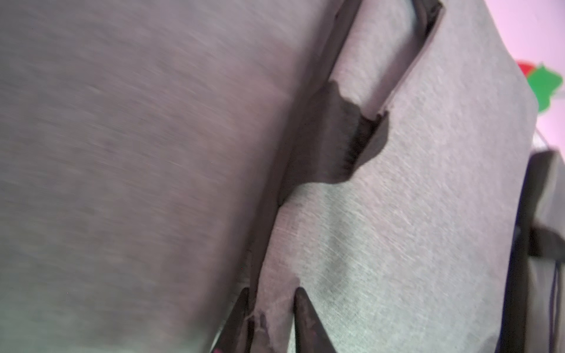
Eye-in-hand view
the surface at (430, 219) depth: 12.6 cm
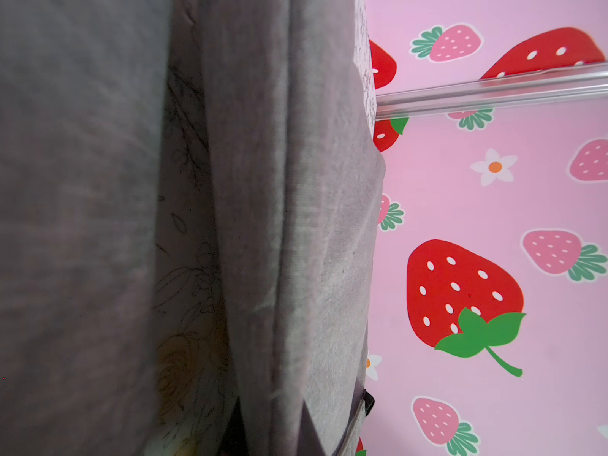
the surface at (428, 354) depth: 46.6 cm
